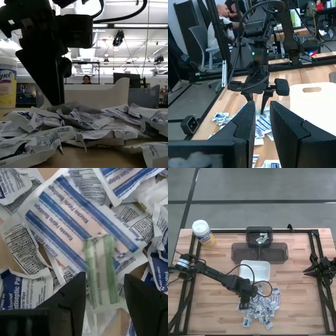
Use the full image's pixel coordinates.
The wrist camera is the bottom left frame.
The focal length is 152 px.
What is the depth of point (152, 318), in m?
0.067
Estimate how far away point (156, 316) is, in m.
0.063
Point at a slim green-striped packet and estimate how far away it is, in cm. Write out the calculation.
Location: (100, 270)
Endpoints: (98, 236), (103, 307)
Span in the image = √((103 − 98)² + (307 − 236)²) = 71 px
Actual span ≈ 5.8 cm
Distance from the camera = focal length × actual span ÷ span in the image = 152 × 5.8 ÷ 71 = 12.4 cm
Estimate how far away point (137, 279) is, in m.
0.095
